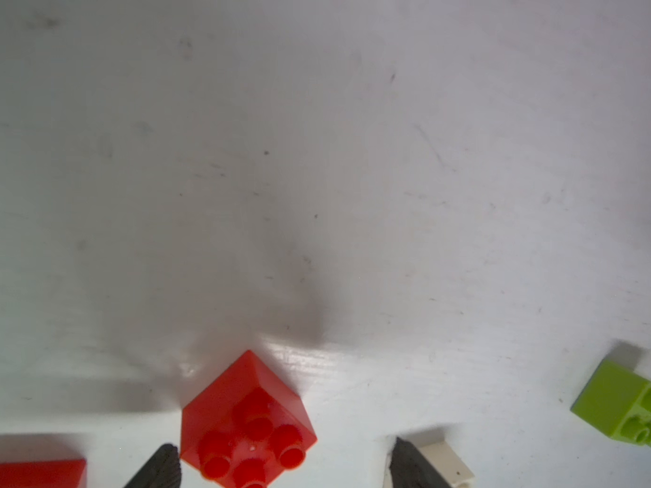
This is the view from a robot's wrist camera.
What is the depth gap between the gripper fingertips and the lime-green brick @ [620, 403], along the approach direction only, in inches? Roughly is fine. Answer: 2 inches.
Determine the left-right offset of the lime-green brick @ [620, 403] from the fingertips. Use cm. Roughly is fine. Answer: 16 centimeters to the right, approximately.
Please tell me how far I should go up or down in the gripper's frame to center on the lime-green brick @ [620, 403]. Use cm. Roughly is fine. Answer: Go 3 centimeters down.
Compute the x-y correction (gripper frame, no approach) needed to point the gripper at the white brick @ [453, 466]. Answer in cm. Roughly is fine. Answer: It's 7 centimeters to the right and 5 centimeters down in the gripper's frame.
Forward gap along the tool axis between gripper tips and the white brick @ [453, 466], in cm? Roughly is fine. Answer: 3 centimeters from the fingertips.
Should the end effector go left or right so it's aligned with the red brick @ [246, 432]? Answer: Looks like left.
